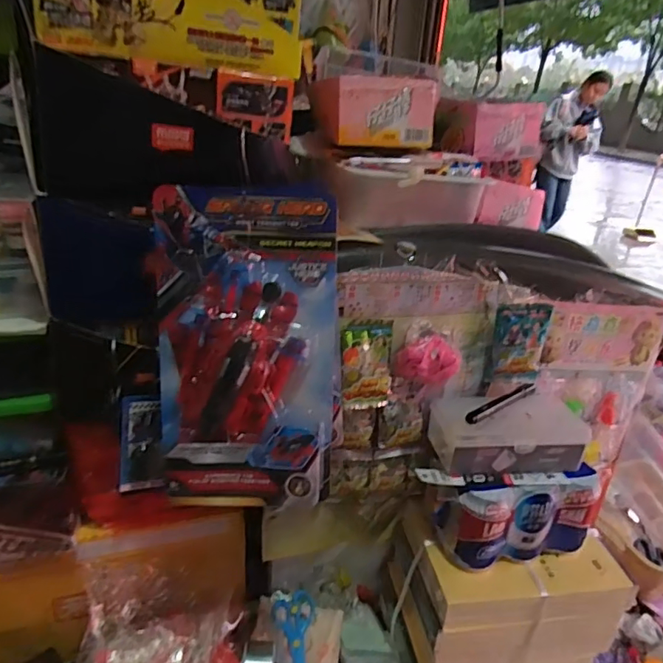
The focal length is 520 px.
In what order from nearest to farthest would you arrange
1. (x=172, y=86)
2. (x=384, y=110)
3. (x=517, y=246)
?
(x=172, y=86), (x=384, y=110), (x=517, y=246)

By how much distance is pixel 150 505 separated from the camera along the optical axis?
2.152 ft

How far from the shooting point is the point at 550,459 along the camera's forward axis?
644 millimetres

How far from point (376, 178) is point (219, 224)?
232 millimetres

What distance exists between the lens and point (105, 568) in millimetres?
622

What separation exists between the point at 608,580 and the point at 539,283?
14.86 inches

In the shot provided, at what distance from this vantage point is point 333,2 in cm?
152.3

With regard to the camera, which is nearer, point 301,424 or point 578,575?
point 301,424

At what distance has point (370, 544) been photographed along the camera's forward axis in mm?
756

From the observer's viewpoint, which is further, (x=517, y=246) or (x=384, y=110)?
(x=517, y=246)

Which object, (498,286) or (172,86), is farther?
(498,286)

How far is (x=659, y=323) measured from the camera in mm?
733

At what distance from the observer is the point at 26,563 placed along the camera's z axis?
607 mm

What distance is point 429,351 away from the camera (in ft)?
2.03

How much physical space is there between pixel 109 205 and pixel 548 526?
61.4 cm

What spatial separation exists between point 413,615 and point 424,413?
0.883 ft

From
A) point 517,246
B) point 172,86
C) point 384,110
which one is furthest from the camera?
point 517,246

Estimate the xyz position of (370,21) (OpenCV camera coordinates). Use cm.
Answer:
(12.0, -94.7, 157.9)

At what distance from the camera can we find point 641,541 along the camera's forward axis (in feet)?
3.05

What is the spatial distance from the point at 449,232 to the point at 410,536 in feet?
1.40

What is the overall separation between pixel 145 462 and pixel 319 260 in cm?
30.2

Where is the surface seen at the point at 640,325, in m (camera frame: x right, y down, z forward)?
(0.435, -0.009, 0.728)

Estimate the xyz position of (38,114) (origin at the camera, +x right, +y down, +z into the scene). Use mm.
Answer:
(-256, -190, 452)
